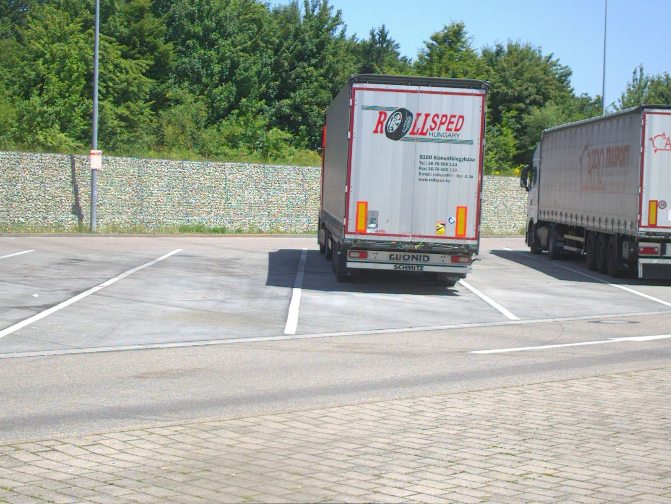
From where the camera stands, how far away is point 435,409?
10377mm

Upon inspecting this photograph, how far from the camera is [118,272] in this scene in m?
28.8

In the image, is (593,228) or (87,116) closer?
(593,228)

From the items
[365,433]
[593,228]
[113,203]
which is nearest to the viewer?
[365,433]

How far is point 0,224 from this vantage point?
45.6 meters

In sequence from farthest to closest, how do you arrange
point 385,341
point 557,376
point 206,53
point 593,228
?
point 206,53, point 593,228, point 385,341, point 557,376

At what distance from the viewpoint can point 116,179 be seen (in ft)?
162

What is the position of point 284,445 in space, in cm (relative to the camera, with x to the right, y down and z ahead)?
(-31, 117, 875)

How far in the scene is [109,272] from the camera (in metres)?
28.7

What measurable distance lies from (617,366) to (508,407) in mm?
4357

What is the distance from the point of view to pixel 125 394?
1213 centimetres

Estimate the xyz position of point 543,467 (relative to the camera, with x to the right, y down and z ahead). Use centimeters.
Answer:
(118, 121, 816)

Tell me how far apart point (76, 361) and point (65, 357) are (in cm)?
44

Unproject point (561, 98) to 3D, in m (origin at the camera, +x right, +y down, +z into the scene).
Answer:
(11.29, -7.58, 71.79)

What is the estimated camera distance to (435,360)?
1547 centimetres

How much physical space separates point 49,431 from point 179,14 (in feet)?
158

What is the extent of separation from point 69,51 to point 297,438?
44.0 metres

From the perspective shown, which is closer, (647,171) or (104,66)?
(647,171)

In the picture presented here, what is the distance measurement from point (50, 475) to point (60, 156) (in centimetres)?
4112

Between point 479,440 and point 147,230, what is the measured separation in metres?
39.9

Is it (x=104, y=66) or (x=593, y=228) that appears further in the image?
(x=104, y=66)

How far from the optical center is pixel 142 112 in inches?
2067

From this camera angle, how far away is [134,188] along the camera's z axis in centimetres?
4972
